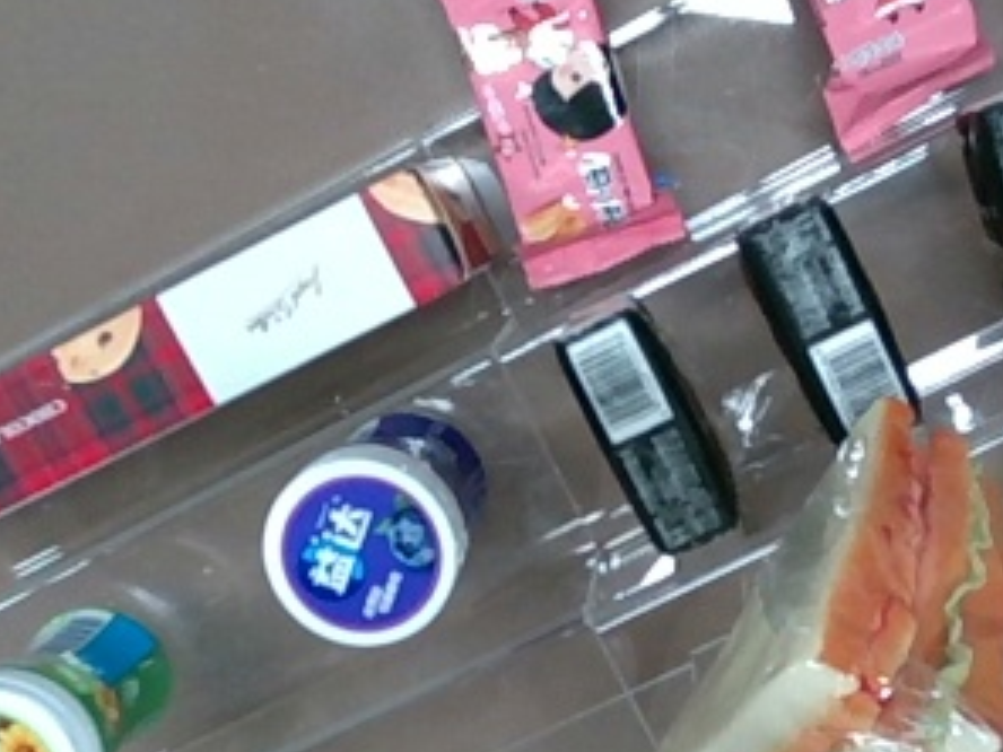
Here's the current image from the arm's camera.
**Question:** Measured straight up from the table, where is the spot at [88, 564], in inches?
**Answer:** around 0.0 in

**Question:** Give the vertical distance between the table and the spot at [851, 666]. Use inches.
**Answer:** around 9.9 in

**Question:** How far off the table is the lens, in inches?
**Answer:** around 20.5 in

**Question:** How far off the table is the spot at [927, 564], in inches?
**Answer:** around 8.2 in

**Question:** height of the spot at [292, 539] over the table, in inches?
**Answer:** around 6.4 in

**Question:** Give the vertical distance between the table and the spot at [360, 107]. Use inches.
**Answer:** around 0.0 in

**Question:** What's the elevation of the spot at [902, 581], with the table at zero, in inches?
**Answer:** around 8.7 in

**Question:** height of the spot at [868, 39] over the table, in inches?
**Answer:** around 2.6 in

